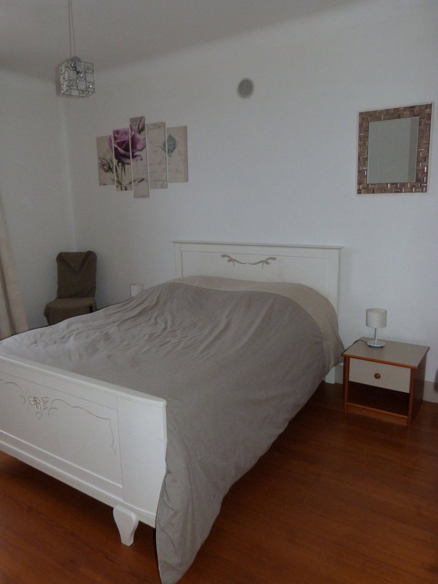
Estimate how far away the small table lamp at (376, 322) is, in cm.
296.2
